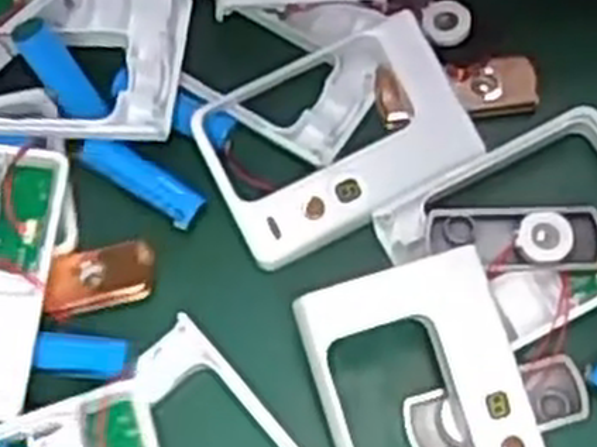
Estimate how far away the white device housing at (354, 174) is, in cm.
41.1
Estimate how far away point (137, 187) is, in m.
0.401
